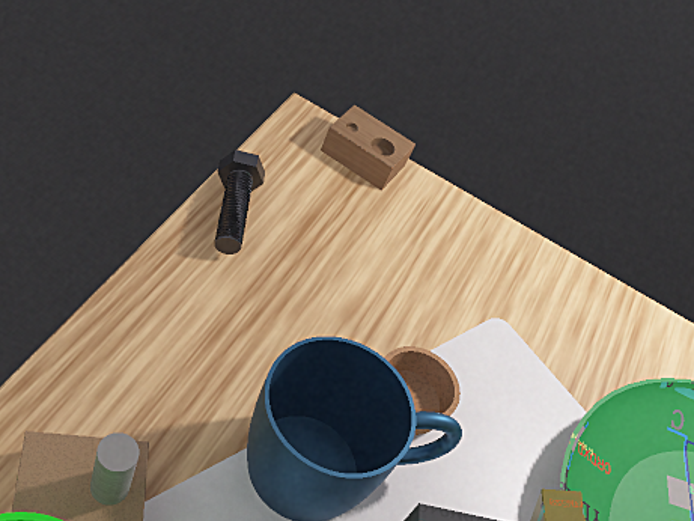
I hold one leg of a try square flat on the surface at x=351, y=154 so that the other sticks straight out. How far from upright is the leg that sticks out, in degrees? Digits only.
90
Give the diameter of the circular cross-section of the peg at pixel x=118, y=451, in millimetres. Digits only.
21
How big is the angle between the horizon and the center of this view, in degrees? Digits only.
48
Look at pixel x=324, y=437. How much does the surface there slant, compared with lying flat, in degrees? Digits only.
0
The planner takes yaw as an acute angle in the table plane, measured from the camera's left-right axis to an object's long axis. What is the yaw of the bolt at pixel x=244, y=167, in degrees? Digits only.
87
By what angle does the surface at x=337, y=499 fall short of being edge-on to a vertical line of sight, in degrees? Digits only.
3
